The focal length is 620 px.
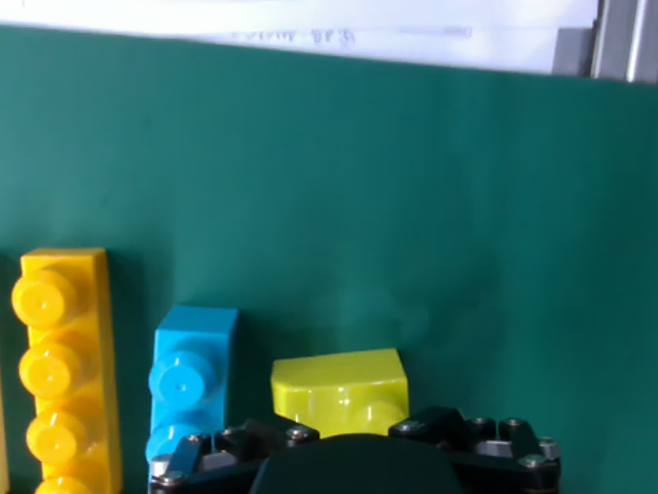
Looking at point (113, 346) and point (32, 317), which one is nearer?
point (32, 317)

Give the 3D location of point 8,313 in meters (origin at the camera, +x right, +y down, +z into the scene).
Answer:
(-0.153, 0.032, 0.305)

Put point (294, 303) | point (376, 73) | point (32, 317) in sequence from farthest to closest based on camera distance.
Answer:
point (294, 303) → point (376, 73) → point (32, 317)

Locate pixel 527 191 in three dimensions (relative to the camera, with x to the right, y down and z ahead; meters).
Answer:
(0.098, -0.027, 0.301)

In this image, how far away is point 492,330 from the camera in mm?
315

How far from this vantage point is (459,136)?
0.295m

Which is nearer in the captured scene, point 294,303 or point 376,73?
point 376,73

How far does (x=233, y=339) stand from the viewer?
11.51 inches

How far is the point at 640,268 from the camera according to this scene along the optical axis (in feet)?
1.018

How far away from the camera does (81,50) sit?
11.12 inches

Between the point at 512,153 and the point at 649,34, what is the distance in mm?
85

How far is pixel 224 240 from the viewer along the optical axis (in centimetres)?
30.2

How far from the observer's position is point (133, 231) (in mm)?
299

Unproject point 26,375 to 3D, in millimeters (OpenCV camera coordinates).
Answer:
(-129, 55, 271)

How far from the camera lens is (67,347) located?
274mm

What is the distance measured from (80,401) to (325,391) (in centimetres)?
11.2

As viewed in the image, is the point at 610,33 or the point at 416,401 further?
the point at 416,401

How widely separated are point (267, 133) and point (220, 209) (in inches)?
1.67

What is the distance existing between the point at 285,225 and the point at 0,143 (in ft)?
0.436

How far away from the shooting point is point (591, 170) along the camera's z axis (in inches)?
11.80

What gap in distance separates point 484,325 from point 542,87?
121mm

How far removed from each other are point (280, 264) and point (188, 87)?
3.62 inches

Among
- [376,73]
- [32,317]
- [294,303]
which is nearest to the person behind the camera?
[32,317]
